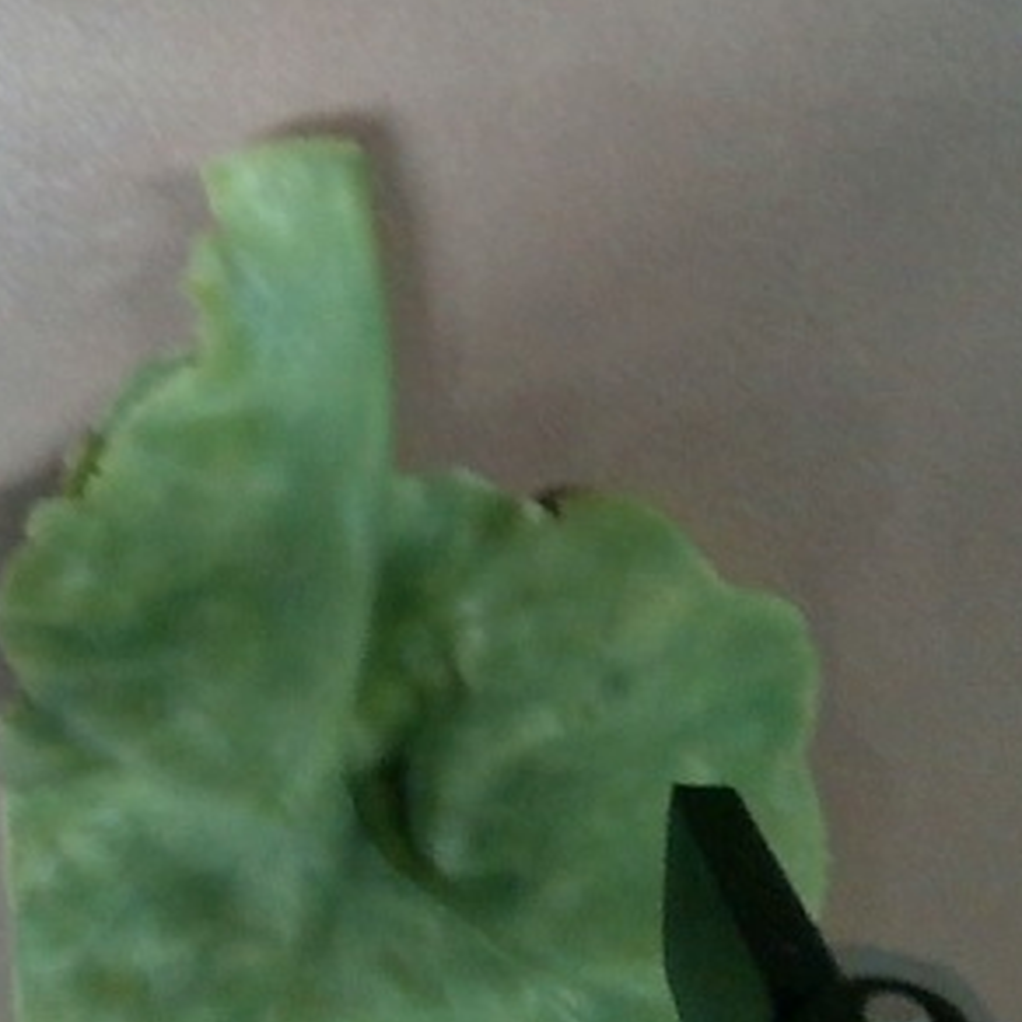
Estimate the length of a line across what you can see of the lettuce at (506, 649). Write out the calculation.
Physical span ≈ 9.3 cm
Opposite edges: (1, 649), (813, 649)
Span in the image = 813 − 1 = 812 px
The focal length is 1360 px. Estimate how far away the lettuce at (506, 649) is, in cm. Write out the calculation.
Distance = focal length × physical span / span in the image = 1360 × 9.3 / 812 = 15.6 cm
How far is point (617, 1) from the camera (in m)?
0.145
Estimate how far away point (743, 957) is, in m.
0.117
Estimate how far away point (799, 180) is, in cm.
15.0
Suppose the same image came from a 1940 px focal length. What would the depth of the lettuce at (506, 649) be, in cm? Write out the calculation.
Distance = focal length × physical span / span in the image = 1940 × 9.3 / 812 = 22.2 cm
